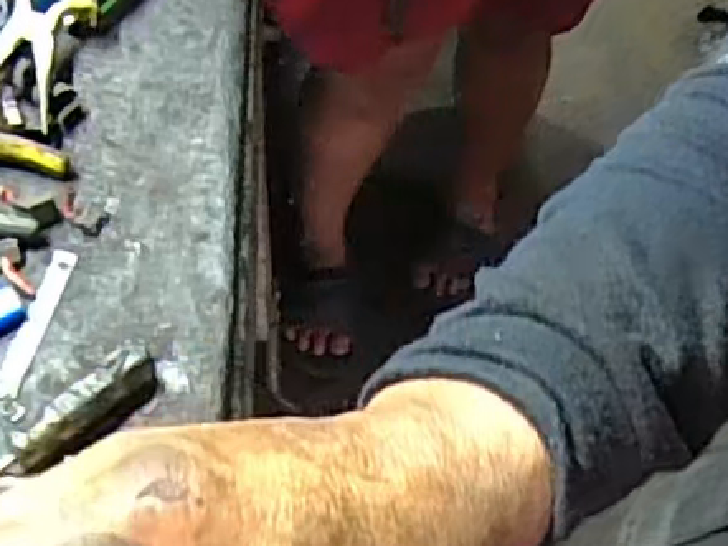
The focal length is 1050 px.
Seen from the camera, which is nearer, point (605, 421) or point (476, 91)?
point (605, 421)

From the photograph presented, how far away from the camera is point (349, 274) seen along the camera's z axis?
149.7cm

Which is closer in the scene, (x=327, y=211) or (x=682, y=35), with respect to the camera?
(x=327, y=211)

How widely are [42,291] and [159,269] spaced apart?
0.065 meters

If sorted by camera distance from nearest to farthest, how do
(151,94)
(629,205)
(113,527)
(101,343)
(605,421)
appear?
(113,527)
(605,421)
(629,205)
(101,343)
(151,94)

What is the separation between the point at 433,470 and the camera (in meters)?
0.248

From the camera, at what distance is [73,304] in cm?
56.8

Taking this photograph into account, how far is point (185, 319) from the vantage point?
56.7cm

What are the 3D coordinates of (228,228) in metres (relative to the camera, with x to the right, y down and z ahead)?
(-0.079, -0.026, 0.602)

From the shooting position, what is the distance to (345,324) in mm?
1476

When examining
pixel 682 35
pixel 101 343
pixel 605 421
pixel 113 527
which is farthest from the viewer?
pixel 682 35

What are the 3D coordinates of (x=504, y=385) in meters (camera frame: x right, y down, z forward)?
(0.035, 0.029, 0.270)

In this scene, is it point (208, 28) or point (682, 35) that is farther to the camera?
point (682, 35)

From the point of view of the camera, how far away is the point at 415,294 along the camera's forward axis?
148.5cm

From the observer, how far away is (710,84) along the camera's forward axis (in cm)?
34.9

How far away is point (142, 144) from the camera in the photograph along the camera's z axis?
62.3 cm

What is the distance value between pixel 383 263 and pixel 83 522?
4.288 feet

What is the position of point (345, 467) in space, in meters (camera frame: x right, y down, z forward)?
(-0.004, 0.044, 0.238)

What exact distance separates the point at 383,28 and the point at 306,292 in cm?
47.5

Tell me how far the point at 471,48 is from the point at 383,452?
1.190 meters

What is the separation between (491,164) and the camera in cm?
148.8

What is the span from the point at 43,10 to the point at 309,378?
850 millimetres

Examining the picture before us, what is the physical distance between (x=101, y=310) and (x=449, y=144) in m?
0.968
